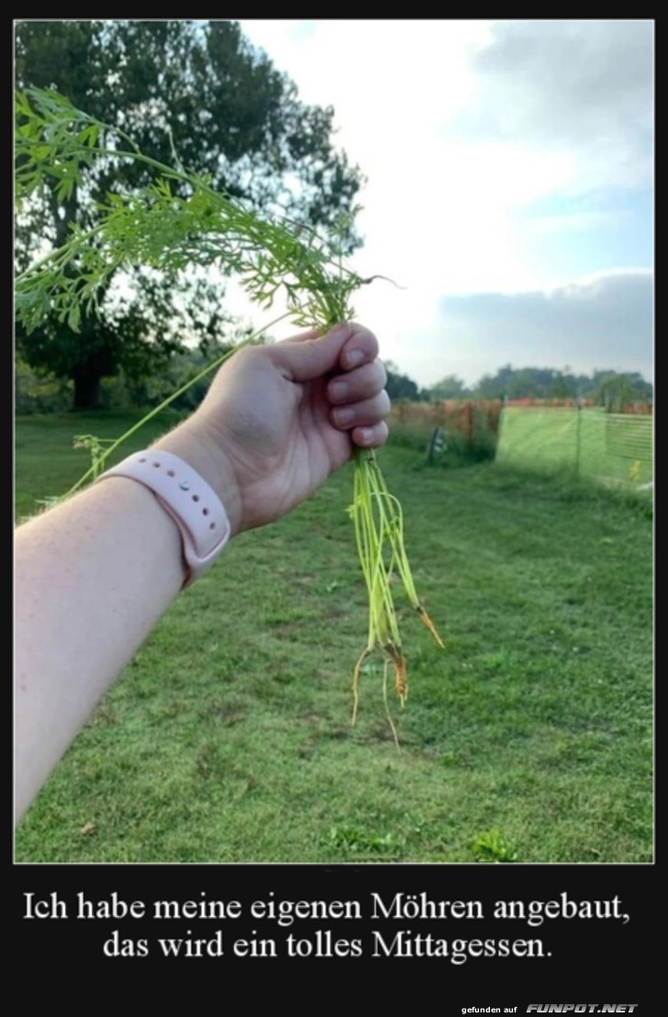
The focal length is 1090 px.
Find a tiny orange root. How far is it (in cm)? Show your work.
Location: (398, 671)
Edges: (392, 643), (405, 705)
Size in the image = √((405 − 392)² + (705 − 643)²) = 63 px
Physical size ≈ 3.6 cm
Distance from the camera = focal length × physical size / size in the image = 1090 × 3.6 / 63 = 62.3 cm
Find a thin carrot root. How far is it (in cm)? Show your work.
Location: (356, 681)
Edges: (351, 724), (368, 646)
Size in the image = √((368 − 351)² + (724 − 646)²) = 80 px
Physical size ≈ 4.6 cm
Distance from the camera = focal length × physical size / size in the image = 1090 × 4.6 / 80 = 62.7 cm
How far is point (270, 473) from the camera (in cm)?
62.9
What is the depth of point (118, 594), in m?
0.504
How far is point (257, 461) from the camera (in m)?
0.617
